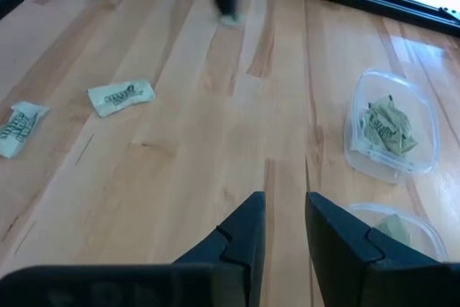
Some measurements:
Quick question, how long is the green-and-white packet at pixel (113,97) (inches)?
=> 2.4 inches or so.
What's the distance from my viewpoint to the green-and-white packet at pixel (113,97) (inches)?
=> The camera is 11.5 inches from the green-and-white packet at pixel (113,97).
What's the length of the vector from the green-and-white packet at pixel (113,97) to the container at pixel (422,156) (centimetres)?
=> 33.9 centimetres
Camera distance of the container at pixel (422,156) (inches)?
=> Around 12.8 inches.
